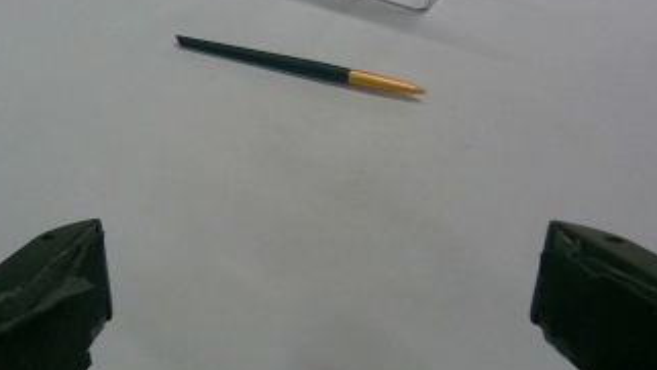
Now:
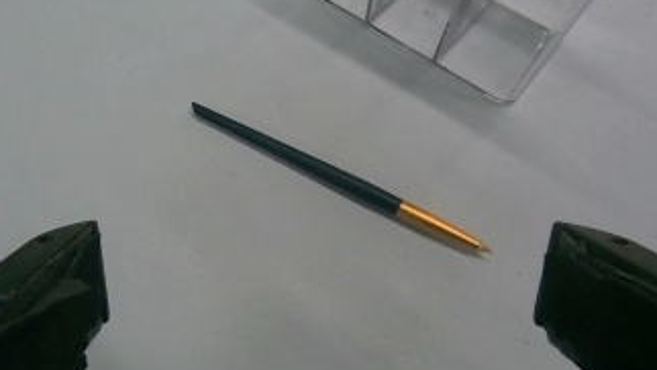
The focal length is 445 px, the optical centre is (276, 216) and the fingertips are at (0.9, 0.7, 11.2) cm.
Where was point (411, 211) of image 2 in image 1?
[358, 75]
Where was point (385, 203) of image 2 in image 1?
[338, 76]
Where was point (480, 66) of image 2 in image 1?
out of view
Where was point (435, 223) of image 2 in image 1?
[378, 80]
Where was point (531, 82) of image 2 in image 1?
out of view
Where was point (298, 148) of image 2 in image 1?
[262, 50]
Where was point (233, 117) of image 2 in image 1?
[209, 39]
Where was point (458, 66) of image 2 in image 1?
out of view
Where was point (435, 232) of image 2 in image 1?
[380, 87]
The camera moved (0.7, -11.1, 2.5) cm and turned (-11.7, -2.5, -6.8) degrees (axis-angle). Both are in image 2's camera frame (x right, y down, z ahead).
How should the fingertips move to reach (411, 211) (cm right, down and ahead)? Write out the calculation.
Match in image 1: (358, 75)
Lens distortion: small
Corrected for the turn = (358, 75) rotated by (11.7, 2.5, 6.8) degrees = (410, -22)
Disparity in y = -22 − 211 = -233 px
Pixels from centre = -22 − 216 = -238 px
Depth = (focal length × move down − pixels from centre × move ahead) ÷ disparity = (445 × (-11.1) − (-238) × 2.5) ÷ (-233) = (-4939.5 − (-595)) ÷ (-233) = -4344.5 ÷ (-233) = 18.6 cm
Right of the camera = (x − centre x) × depth ÷ focal length = (411 − 276) × 18.6 ÷ 445 = 5.6 cm
Down from the camera = (y − centre y) × depth ÷ focal length = (211 − 216) × 18.6 ÷ 445 = -0.2 cm
From the fingertips = (right, down, depth) − fingertips = (5.6, -0.2, 18.6) − (0.9, 0.7, 11.2) = (4.7, -0.9, 7.4) cm
Between the fingers? no
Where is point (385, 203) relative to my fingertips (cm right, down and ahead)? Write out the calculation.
Match in image 1: (338, 76)
Lens distortion: small
Corrected for the turn = (338, 76) rotated by (11.7, 2.5, 6.8) degrees = (388, -23)
Disparity in y = -23 − 203 = -226 px
Pixels from centre = -23 − 216 = -239 px
Depth = (focal length × move down − pixels from centre × move ahead) ÷ disparity = (445 × (-11.1) − (-239) × 2.5) ÷ (-226) = (-4939.5 − (-597.5)) ÷ (-226) = -4342 ÷ (-226) = 19.2 cm
Right of the camera = (x − centre x) × depth ÷ focal length = (385 − 276) × 19.2 ÷ 445 = 4.7 cm
Down from the camera = (y − centre y) × depth ÷ focal length = (203 − 216) × 19.2 ÷ 445 = -0.6 cm
From the fingertips = (right, down, depth) − fingertips = (4.7, -0.6, 19.2) − (0.9, 0.7, 11.2) = (3.8, -1.3, 8.0) cm
Between the fingers? no
